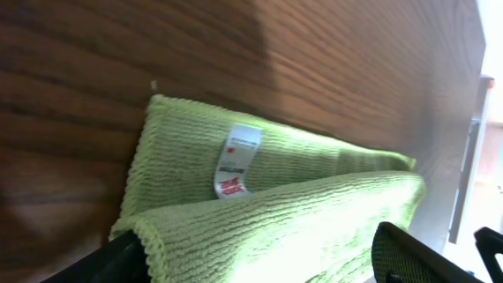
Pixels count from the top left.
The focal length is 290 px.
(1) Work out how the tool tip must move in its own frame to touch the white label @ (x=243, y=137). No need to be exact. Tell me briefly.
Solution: 1cm left, 1cm up and 5cm forward, gripper frame.
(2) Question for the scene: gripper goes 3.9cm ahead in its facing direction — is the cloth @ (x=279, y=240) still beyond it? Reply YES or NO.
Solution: NO
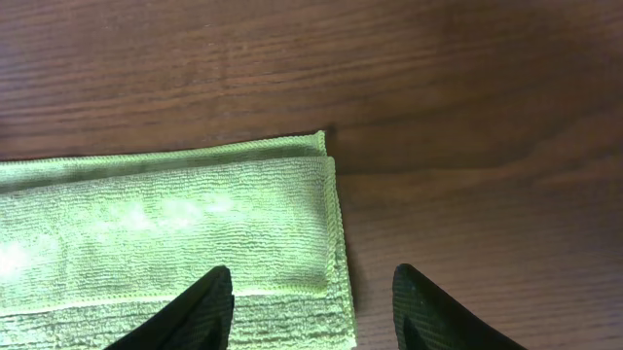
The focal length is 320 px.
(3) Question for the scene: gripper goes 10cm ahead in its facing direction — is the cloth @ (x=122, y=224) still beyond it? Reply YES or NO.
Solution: NO
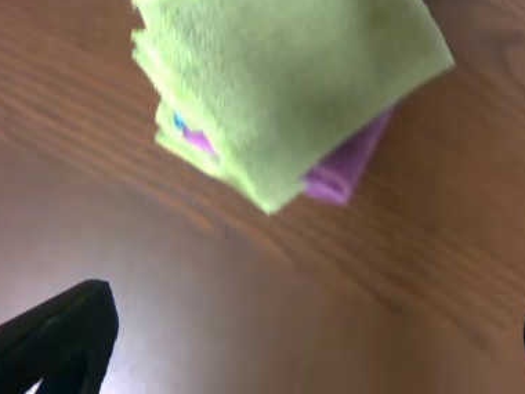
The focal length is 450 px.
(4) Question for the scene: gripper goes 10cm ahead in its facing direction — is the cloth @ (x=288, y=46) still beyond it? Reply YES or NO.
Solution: YES
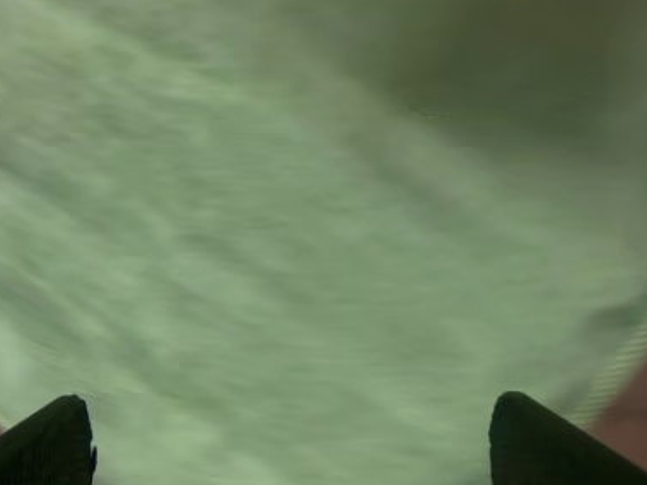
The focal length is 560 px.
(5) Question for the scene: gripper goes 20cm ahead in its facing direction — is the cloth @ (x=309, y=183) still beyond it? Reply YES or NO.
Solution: NO
